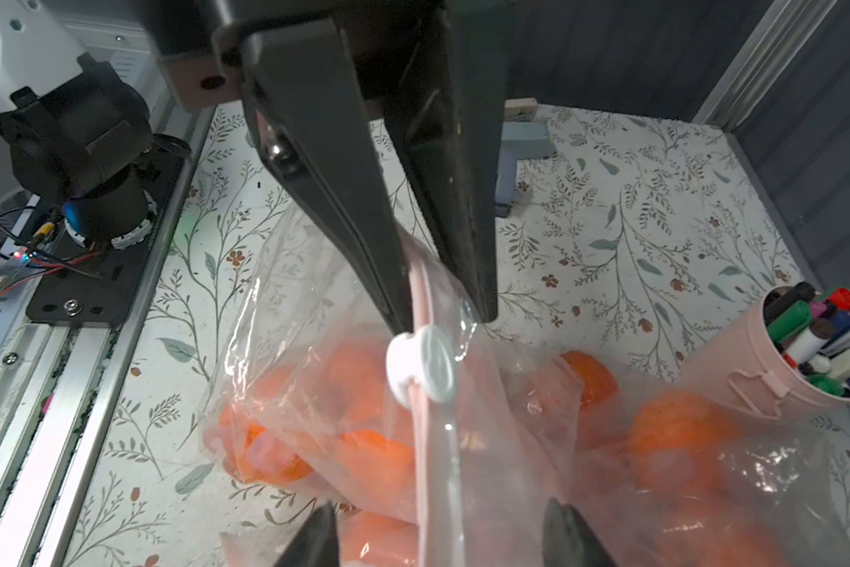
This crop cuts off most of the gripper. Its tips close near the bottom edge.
the orange located at x=683, y=428 along-axis distance ahead of gripper: 17.2 cm.
side offset from the fingertips to the orange located at x=683, y=428: 15.2 cm to the right.
